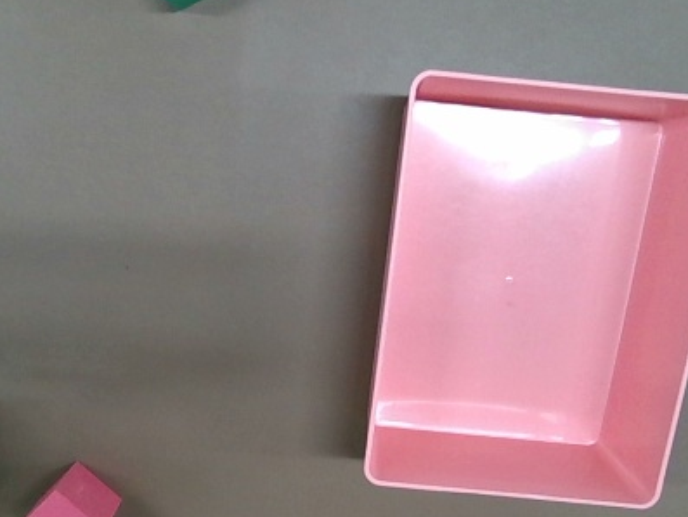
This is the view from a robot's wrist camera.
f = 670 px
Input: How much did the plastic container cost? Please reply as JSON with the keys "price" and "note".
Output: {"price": null, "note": "The photo can't show what the container cost."}
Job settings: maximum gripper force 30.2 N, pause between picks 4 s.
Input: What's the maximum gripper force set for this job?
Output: The maximum gripper force is set to 30.2 N.
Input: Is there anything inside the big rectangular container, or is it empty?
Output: It's empty.
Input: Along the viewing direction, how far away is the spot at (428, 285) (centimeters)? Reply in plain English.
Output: It's about 61.5 cm away.
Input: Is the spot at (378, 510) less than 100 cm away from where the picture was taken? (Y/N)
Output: Y
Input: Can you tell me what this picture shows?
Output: A pink rectangular plastic container sits on a grey surface, with a pink block-like object at the lower left and a bit of something green at the top edge.
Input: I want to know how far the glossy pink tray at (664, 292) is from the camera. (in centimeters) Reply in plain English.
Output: Approximately 57.1 cm.
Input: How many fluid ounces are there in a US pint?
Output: There are 16 US fluid ounces in a US pint.
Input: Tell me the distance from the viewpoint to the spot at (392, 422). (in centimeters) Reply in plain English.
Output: Its depth is about 63.5 cm.
